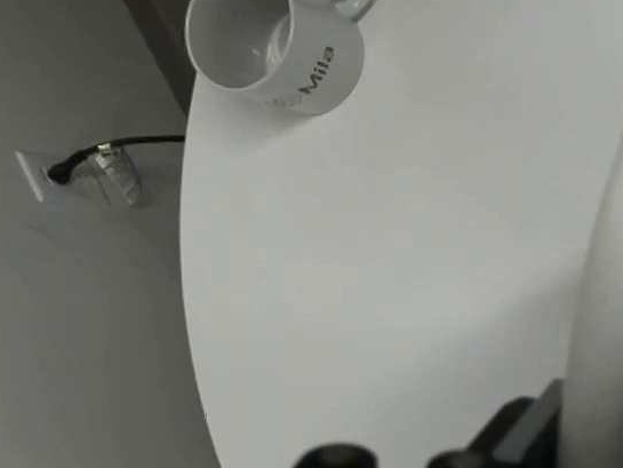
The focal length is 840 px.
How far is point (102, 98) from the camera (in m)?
1.327
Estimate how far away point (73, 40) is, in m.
1.345
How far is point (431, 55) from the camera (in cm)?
58.8
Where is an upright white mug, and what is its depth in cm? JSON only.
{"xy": [329, 53], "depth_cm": 56.7}
